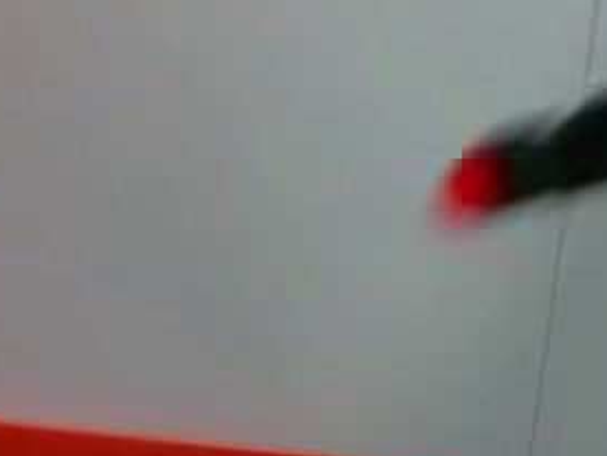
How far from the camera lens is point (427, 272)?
0.61 m

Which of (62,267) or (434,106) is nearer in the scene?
(62,267)

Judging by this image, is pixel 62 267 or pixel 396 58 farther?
pixel 396 58

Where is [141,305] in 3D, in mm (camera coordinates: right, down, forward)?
(-62, 30, 530)

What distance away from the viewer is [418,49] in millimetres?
607

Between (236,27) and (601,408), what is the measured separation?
11.23 inches

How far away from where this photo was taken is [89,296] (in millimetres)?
517

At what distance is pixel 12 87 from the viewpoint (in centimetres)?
49.9

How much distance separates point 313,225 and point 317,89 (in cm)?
5.7

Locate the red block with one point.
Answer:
[465, 188]

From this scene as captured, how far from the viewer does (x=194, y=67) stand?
0.54 meters

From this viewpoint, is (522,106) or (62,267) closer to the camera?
(62,267)

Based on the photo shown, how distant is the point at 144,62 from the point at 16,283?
9.7 cm

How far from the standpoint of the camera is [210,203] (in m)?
0.55

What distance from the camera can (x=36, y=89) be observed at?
50.4cm

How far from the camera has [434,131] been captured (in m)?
0.61

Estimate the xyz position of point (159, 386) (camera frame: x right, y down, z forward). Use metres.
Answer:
(-0.057, 0.063, 0.535)

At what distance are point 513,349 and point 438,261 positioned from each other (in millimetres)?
67
